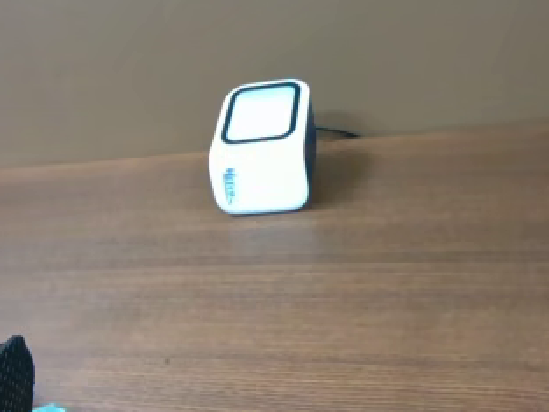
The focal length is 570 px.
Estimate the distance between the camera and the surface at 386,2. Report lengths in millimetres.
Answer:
The depth is 548 mm.
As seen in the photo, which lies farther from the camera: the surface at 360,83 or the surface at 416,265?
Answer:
I think the surface at 360,83.
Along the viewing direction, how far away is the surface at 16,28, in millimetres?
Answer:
It's about 662 mm away.
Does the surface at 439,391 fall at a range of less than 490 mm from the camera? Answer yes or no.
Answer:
Yes
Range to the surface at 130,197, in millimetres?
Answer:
614 mm or so.
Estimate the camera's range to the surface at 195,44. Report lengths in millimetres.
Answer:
Estimated at 621 mm.
